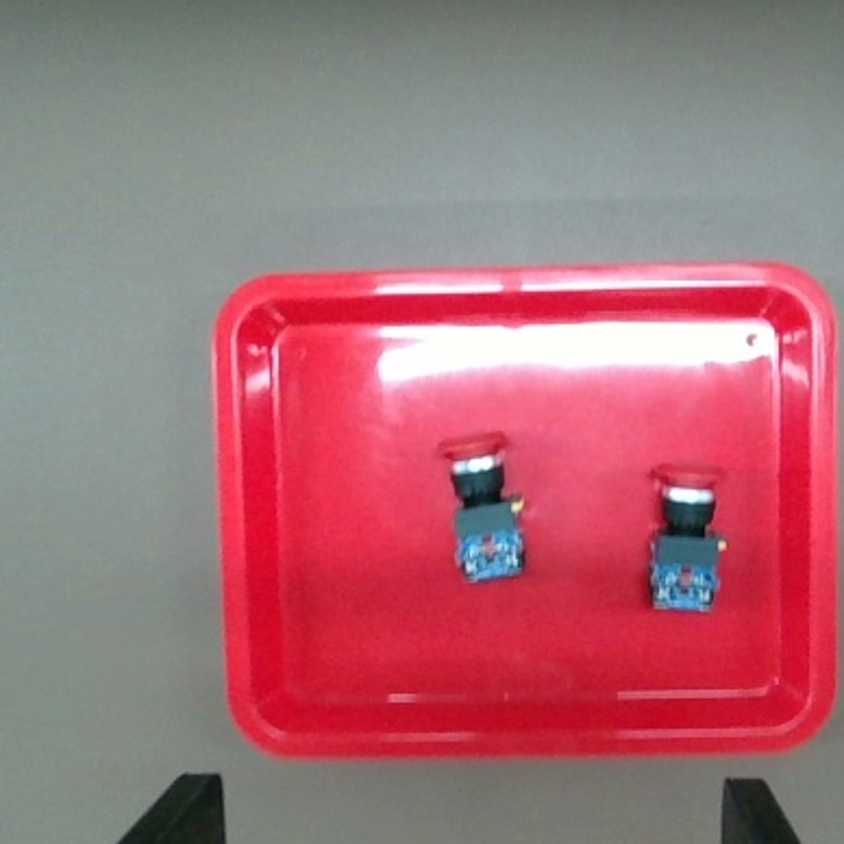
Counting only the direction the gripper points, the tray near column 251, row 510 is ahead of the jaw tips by 30.1 centimeters.
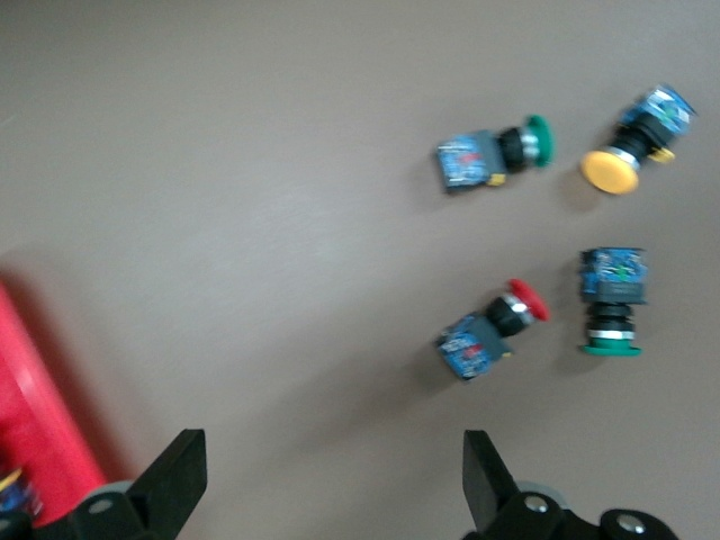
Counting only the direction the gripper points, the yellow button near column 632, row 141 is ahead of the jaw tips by 15.8 centimeters.
